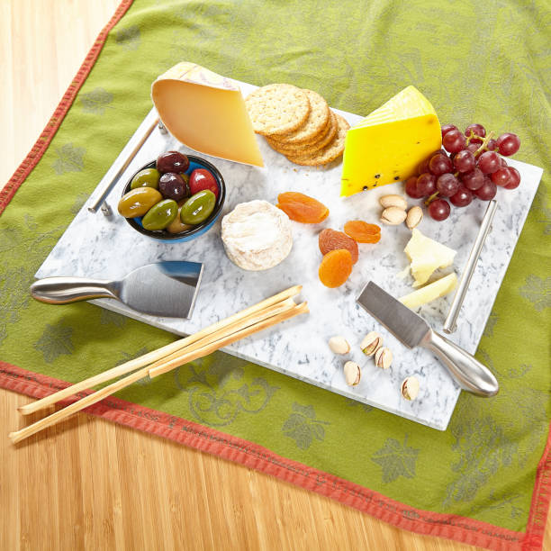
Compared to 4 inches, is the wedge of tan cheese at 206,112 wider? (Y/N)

N.

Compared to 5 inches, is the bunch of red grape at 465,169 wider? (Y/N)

N.

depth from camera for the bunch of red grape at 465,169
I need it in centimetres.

62.4

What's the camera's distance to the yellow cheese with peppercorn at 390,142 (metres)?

0.617

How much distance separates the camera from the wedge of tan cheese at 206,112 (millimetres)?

628

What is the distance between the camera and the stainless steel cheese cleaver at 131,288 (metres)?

0.634

